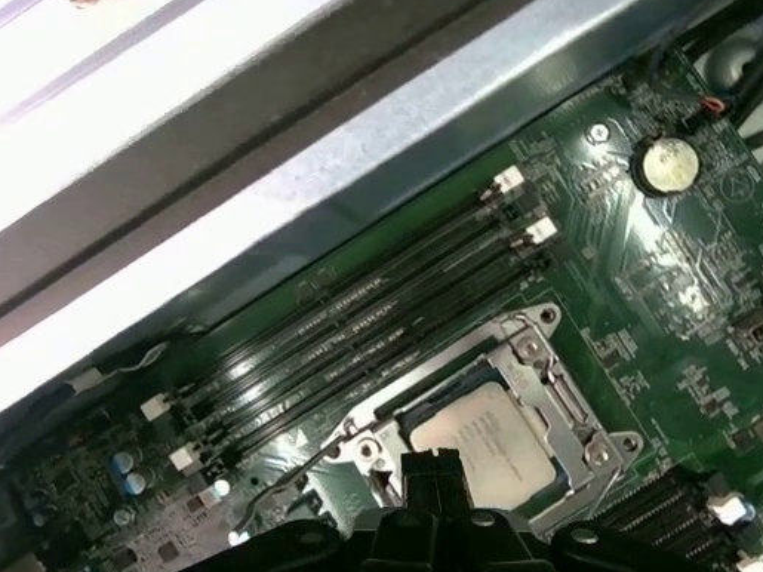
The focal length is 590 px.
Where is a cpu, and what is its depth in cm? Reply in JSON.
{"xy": [500, 451], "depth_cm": 20.8}
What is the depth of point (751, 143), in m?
0.23
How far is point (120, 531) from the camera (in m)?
0.22
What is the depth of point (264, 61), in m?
0.07
